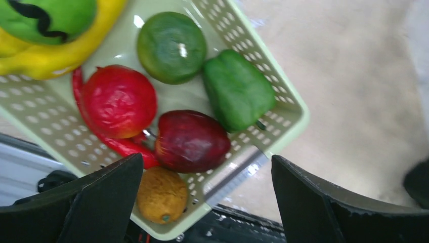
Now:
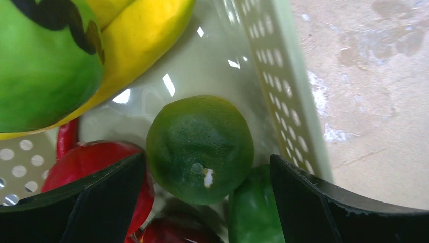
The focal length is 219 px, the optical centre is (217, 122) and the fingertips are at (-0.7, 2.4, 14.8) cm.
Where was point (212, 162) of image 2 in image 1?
[181, 38]
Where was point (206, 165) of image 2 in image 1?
[178, 41]
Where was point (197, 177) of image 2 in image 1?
[175, 53]
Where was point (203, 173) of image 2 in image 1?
[178, 48]
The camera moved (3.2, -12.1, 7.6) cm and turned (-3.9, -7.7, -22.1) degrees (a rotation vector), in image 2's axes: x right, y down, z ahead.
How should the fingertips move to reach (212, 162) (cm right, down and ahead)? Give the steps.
In image 1: (181, 38)
Lens distortion: small
Without the rotation = (181, 38) rotated by (3.9, 7.7, 22.1) degrees = (247, 19)
Disparity in y = 19 - 162 = -143 px
Pixels from centre = 19 - 122 = -103 px
Depth = (focal length · move down - pixels from centre · move ahead) / disparity = (219 · (-12.1) - (-103) · 7.6) / (-143) = (-2649.9 - (-782.8)) / (-143) = -1867.1 / (-143) = 13.1 cm
Right of the camera = (x - centre x) · depth / focal length = (212 - 217) · 13.1 / 219 = -0.3 cm
Down from the camera = (y - centre y) · depth / focal length = (162 - 122) · 13.1 / 219 = 2.4 cm
From the fingertips = (right, down, depth) - fingertips = (-0.3, 2.4, 13.1) - (-0.7, 2.4, 14.8) = (0.4, 0.0, -1.7) cm
Would the fingertips close on that exact spot? maybe
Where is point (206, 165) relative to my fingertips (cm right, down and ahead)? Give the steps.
In image 1: (178, 41)
Lens distortion: small
Without the rotation = (178, 41) rotated by (3.9, 7.7, 22.1) degrees = (243, 21)
Disparity in y = 21 - 165 = -144 px
Pixels from centre = 21 - 122 = -101 px
Depth = (focal length · move down - pixels from centre · move ahead) / disparity = (219 · (-12.1) - (-101) · 7.6) / (-144) = (-2649.9 - (-767.6)) / (-144) = -1882.3 / (-144) = 13.1 cm
Right of the camera = (x - centre x) · depth / focal length = (206 - 217) · 13.1 / 219 = -0.7 cm
Down from the camera = (y - centre y) · depth / focal length = (165 - 122) · 13.1 / 219 = 2.6 cm
From the fingertips = (right, down, depth) - fingertips = (-0.7, 2.6, 13.1) - (-0.7, 2.4, 14.8) = (0.0, 0.2, -1.7) cm
Would the fingertips close on that exact spot? maybe
